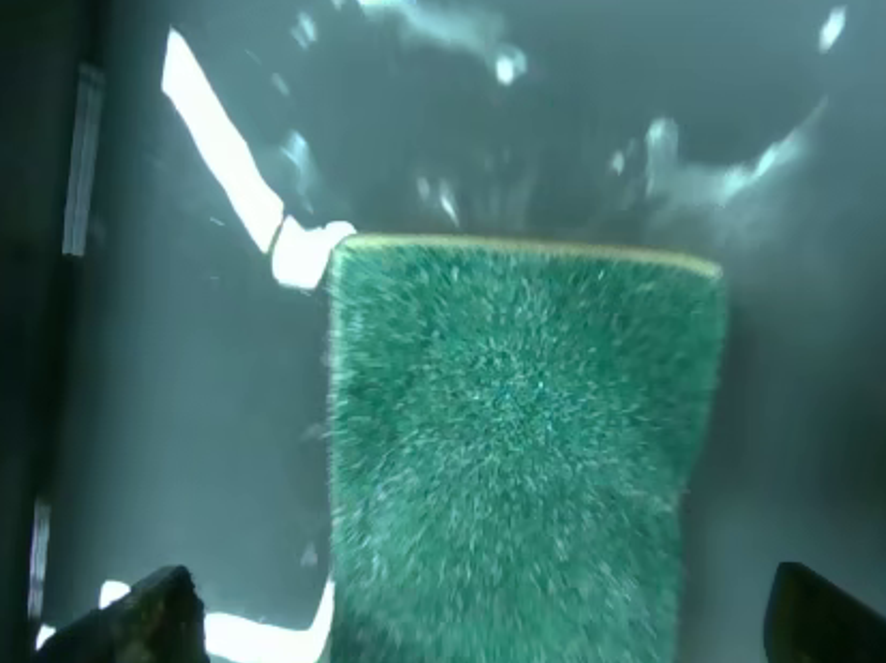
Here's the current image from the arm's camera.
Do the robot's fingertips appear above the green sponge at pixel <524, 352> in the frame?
no
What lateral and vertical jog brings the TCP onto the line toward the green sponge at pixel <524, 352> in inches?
right by 0.2; up by 1.2
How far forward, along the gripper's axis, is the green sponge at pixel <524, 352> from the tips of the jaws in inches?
0.6
